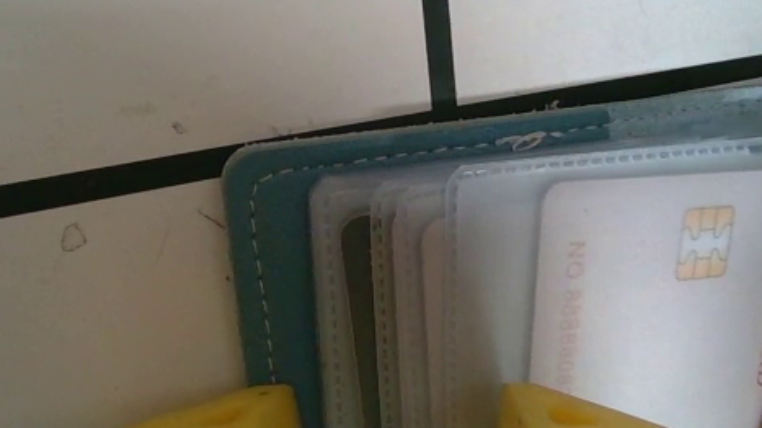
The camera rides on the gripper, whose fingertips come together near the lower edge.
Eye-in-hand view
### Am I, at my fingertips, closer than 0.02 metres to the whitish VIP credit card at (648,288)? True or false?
false

